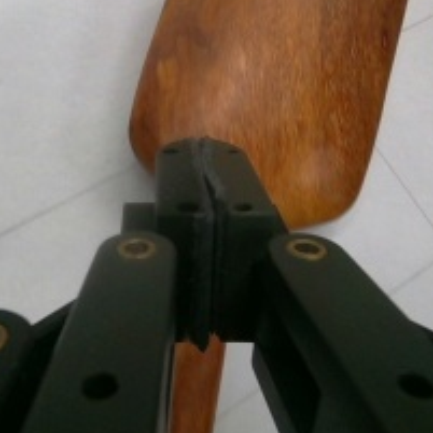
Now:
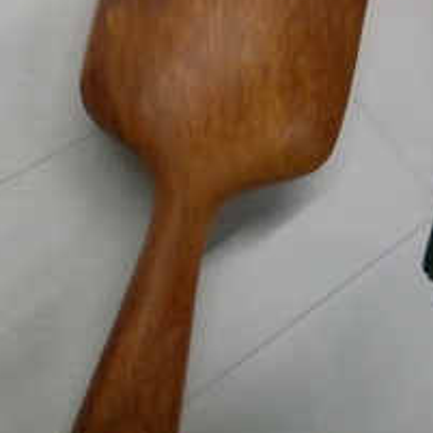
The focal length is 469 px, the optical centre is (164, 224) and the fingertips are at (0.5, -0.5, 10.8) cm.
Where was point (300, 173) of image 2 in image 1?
[326, 219]
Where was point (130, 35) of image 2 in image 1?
[179, 87]
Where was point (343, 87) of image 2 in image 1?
[368, 143]
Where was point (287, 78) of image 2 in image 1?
[320, 135]
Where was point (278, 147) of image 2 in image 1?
[309, 198]
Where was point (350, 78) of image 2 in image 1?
[374, 135]
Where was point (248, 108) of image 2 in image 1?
[285, 162]
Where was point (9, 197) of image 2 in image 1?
[54, 225]
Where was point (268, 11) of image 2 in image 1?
[305, 73]
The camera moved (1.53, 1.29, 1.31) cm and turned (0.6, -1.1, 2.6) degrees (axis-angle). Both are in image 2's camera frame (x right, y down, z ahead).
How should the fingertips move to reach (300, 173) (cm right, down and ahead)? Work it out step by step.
Match in image 1: (326, 219)
Lens distortion: small
Corrected for the turn = (326, 219) rotated by (-0.6, 1.1, -2.6) degrees = (336, 216)
Shift in y = 216 - 173 = 43 px
Pixels from centre = 216 - 224 = -8 px
Depth = (focal length · move down - pixels from centre · move ahead) / shift = (469 · 1.29 - (-8) · 1.31) / 43 = (605.01 - (-10.48)) / 43 = 615.49 / 43 = 14.3 cm
Right of the camera = (x - centre x) · depth / focal length = (300 - 164) · 14.3 / 469 = 4.1 cm
Down from the camera = (y - centre y) · depth / focal length = (173 - 224) · 14.3 / 469 = -1.6 cm
From the fingertips = (right, down, depth) - fingertips = (4.1, -1.6, 14.3) - (0.5, -0.5, 10.8) = (3.6, -1.1, 3.5) cm
Between the fingers? no
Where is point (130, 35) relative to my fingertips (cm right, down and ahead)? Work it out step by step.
Match in image 1: (179, 87)
Lens distortion: small
Corrected for the turn = (179, 87) rotated by (-0.6, 1.1, -2.6) degrees = (182, 91)
Shift in y = 91 - 35 = 56 px
Pixels from centre = 91 - 224 = -133 px
Depth = (focal length · move down - pixels from centre · move ahead) / shift = (469 · 1.29 - (-133) · 1.31) / 56 = (605.01 - (-174.23)) / 56 = 779.24 / 56 = 13.9 cm
Right of the camera = (x - centre x) · depth / focal length = (130 - 164) · 13.9 / 469 = -1.0 cm
Down from the camera = (y - centre y) · depth / focal length = (35 - 224) · 13.9 / 469 = -5.6 cm
From the fingertips = (right, down, depth) - fingertips = (-1.0, -5.6, 13.9) - (0.5, -0.5, 10.8) = (-1.5, -5.1, 3.1) cm
Between the fingers? no
